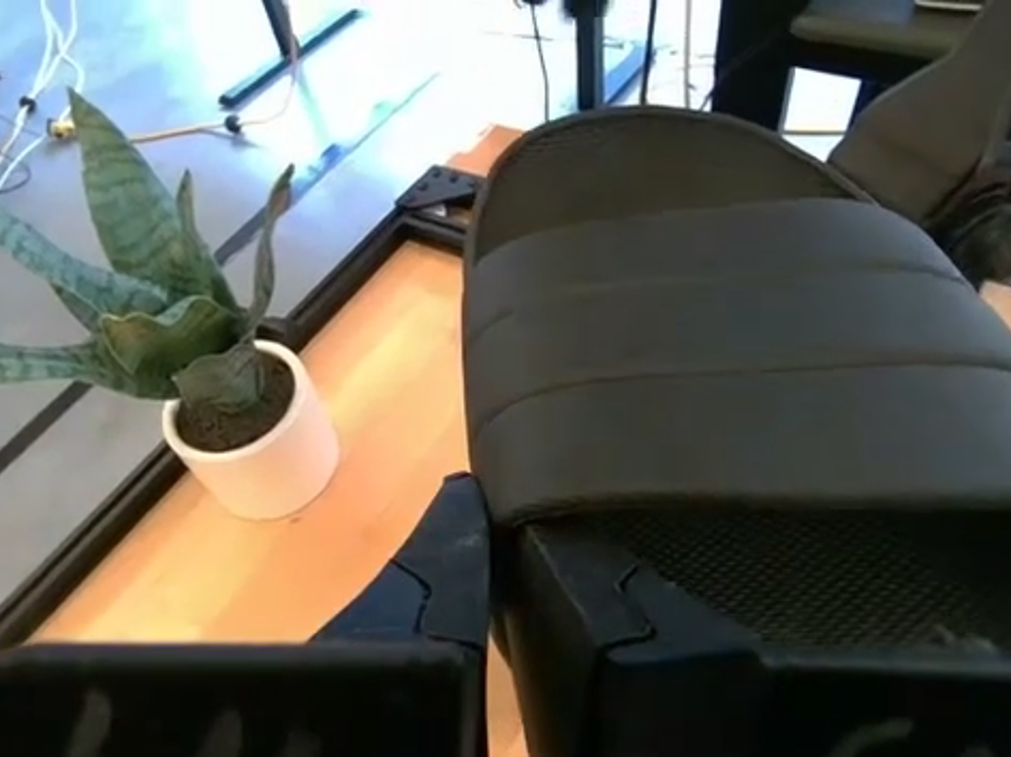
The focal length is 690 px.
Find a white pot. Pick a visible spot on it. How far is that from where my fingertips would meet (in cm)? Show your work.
Where the fingertips would meet: pixel (489, 512), depth ≈ 11.0 cm
White pot: pixel (263, 477), depth ≈ 42.3 cm
Ahead = object depth - fingertip depth = 42.3 - 11.0 = 31.3 cm
Right of the fingertips ≈ -10.9 cm
Down from the fingertips ≈ 3.4 cm
Total distance = sqrt(ahead^2 + right^2 + down^2) = sqrt(31.3^2 + (-10.9)^2 + 3.4^2) = 33.3 cm
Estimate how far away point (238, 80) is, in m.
2.873
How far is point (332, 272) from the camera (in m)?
0.573
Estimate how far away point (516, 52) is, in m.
2.769
